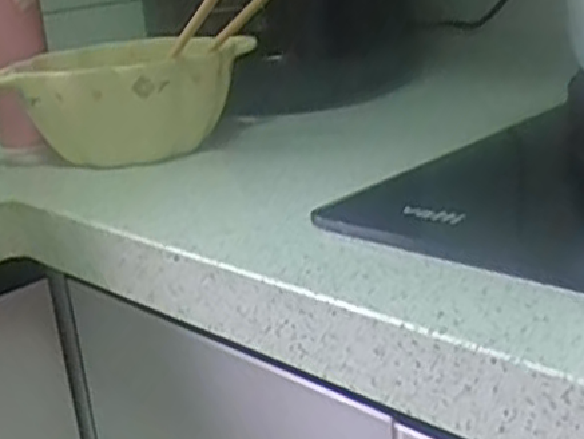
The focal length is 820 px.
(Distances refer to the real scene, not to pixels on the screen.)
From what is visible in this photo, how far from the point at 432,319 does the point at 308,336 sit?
75mm

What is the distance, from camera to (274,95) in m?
0.814

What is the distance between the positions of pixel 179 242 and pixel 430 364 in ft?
0.612

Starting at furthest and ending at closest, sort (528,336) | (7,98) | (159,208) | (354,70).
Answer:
(354,70)
(7,98)
(159,208)
(528,336)

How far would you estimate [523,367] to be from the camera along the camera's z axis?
0.328 meters

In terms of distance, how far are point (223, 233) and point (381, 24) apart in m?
0.449

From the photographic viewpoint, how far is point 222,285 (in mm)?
456

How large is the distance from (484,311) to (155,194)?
0.291 m

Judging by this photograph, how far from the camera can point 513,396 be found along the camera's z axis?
1.098ft

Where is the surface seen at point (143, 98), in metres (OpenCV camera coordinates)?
(-0.115, -0.094, 0.631)

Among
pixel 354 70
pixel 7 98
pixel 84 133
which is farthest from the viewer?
pixel 354 70

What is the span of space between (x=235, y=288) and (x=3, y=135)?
425mm

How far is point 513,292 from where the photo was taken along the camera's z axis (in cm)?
38.7

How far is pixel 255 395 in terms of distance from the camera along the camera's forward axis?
0.545 metres

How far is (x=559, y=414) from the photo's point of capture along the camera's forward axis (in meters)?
0.322

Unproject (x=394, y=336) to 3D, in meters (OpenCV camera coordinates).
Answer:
(0.047, 0.054, 0.375)

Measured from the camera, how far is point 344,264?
438 mm

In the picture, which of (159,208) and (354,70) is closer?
(159,208)

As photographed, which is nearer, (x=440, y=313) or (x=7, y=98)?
(x=440, y=313)

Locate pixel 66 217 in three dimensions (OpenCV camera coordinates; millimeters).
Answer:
(-156, -1, 563)

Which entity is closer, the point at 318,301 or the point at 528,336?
the point at 528,336

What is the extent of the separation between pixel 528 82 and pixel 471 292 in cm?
44.7

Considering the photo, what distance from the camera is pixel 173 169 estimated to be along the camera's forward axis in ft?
2.149
